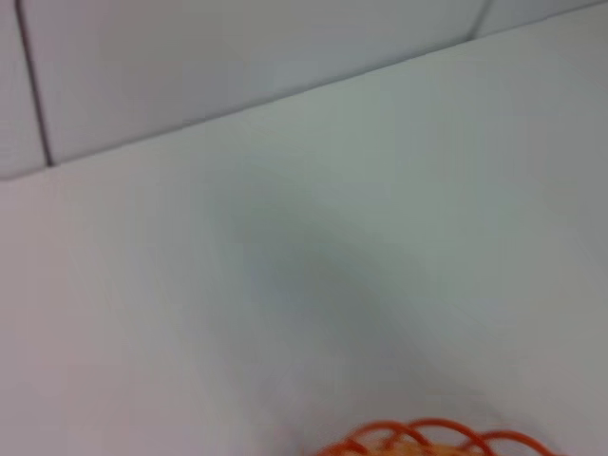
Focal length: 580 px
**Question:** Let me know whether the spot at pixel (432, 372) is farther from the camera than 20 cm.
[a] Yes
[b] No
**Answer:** [a]

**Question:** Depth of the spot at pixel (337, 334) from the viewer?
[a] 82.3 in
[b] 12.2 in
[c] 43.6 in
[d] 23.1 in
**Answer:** [b]

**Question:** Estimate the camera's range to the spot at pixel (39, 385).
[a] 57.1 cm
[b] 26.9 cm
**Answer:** [b]

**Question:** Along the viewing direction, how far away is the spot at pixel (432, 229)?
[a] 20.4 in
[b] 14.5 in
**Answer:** [b]

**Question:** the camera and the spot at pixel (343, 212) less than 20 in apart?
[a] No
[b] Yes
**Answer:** [b]

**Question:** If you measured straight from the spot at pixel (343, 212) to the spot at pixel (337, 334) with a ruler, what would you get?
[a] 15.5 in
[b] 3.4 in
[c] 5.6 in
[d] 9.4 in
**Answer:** [b]

